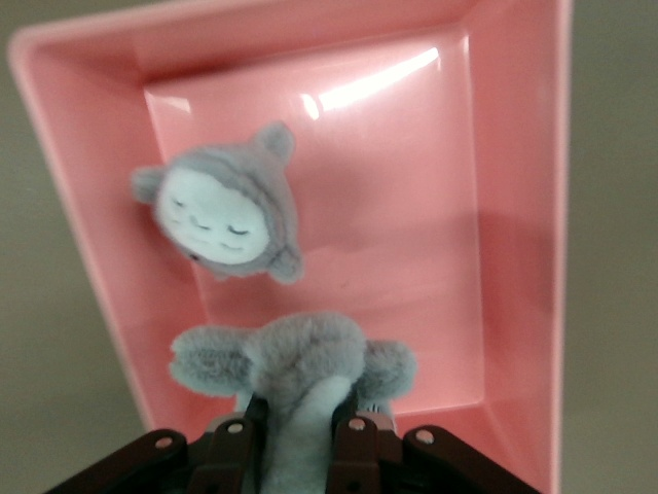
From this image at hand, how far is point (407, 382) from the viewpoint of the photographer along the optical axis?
0.454 feet

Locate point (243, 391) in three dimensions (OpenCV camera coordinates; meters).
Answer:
(-0.031, 0.051, 0.141)

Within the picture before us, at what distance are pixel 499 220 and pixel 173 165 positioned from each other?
20.2 centimetres

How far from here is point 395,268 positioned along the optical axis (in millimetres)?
305

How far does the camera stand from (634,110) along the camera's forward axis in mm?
268

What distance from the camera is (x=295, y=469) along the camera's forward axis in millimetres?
113

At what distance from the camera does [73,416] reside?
34.9 cm

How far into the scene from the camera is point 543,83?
0.185 m

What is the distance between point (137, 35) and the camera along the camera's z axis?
18.5 cm

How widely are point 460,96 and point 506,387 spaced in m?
0.210

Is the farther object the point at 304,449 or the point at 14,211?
the point at 14,211

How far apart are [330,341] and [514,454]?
0.239 metres

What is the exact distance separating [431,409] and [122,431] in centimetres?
27.5

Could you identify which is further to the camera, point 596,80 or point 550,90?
point 596,80

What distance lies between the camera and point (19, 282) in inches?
12.24

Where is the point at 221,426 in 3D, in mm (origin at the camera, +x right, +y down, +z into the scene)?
(-33, 53, 117)

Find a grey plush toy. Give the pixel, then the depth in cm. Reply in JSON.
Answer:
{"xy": [297, 372], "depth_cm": 12.7}

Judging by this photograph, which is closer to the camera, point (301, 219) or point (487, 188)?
point (487, 188)
